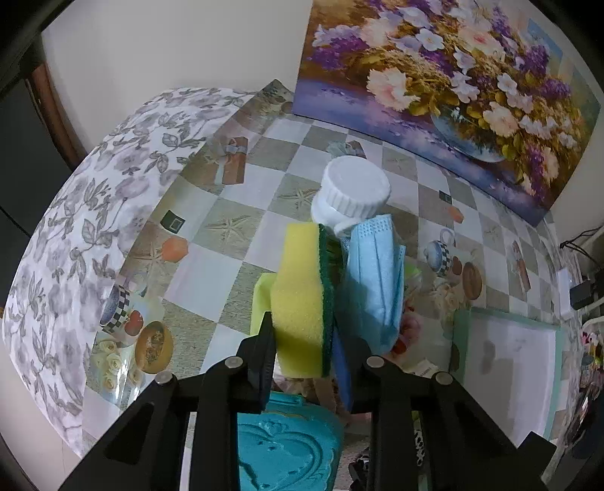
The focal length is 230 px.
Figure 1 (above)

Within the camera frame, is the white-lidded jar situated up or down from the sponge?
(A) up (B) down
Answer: A
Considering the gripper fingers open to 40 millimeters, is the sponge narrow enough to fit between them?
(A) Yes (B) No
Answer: A
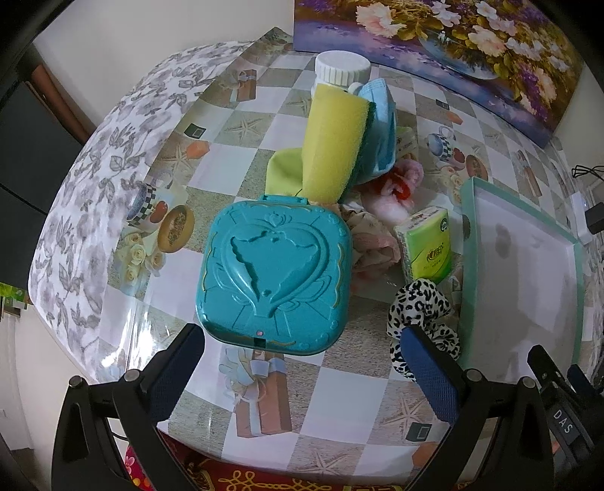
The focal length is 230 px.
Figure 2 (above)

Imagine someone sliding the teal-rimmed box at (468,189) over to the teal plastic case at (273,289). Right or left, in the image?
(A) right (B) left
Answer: B
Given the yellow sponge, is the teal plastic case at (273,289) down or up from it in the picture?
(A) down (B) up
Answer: A
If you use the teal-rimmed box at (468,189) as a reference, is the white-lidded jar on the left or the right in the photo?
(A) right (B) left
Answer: B
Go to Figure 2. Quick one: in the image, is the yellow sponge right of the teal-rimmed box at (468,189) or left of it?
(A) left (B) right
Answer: A
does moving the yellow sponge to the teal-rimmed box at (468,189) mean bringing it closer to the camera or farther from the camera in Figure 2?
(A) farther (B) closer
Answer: A
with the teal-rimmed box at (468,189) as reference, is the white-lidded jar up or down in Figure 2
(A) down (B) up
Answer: B
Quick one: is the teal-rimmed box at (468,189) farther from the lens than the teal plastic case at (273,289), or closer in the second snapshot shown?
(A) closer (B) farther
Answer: B
